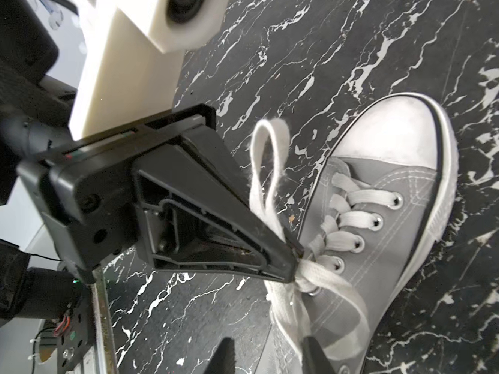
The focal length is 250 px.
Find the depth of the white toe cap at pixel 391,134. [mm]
160 mm.
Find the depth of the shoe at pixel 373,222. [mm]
143 mm.
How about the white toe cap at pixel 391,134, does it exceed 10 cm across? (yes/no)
No.
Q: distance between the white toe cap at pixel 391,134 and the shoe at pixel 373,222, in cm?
5.7 cm.
